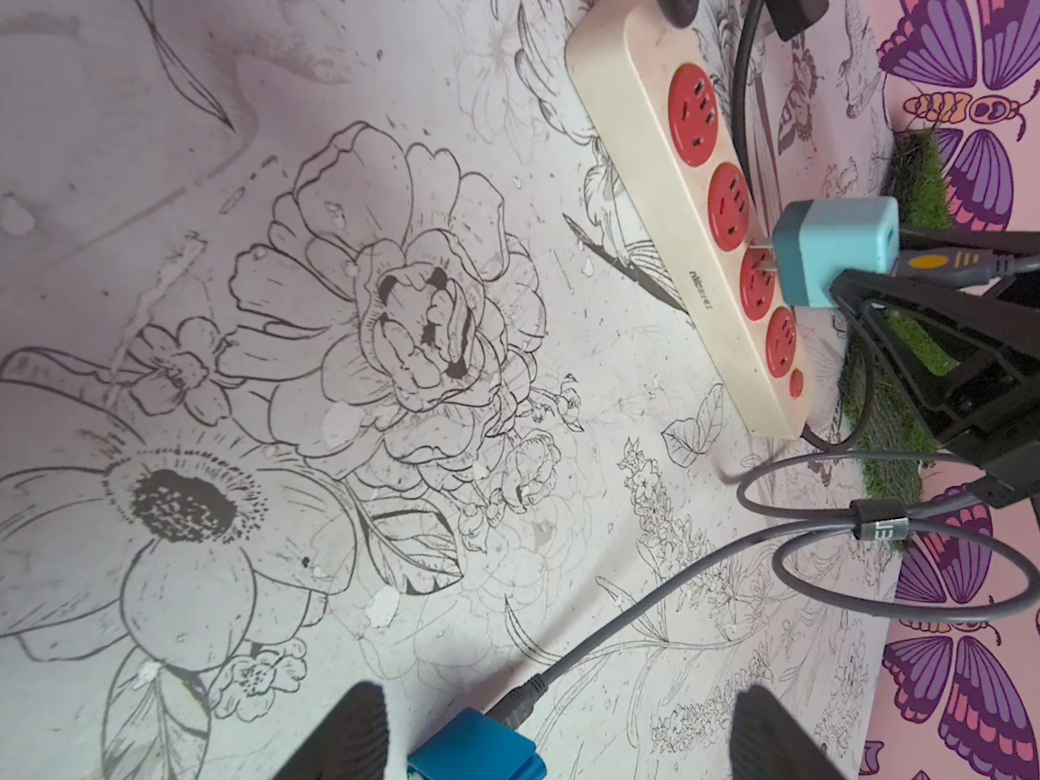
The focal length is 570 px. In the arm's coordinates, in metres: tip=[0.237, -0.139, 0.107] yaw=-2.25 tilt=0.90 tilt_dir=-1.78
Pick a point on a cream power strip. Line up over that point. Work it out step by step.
Cream power strip: at (651, 98)
Going straight down, the gripper lands at: (305, 561)
Error right in the image: about 0.121 m
Error up in the image: about 0.141 m
Image right, in the arm's axes = (cos(yaw), sin(yaw)) = (cos(-2.25), sin(-2.25)) = (-0.628, -0.778)
Image up, in the arm's axes = (-sin(yaw), cos(yaw)) = (0.778, -0.628)
Move = error right * image right + error up * image up = 0.121 * (-0.628, -0.778) + 0.141 * (0.778, -0.628) = (0.034, -0.183) m
Target = tip + move = (0.237, -0.139) + (0.034, -0.183) = (0.271, -0.322) m
Distance to move = sqrt(0.034^2 + (-0.183)^2) = 0.186 m
Lined up before the move (within 0.02 m)? 0.186 >= 0.02, so no
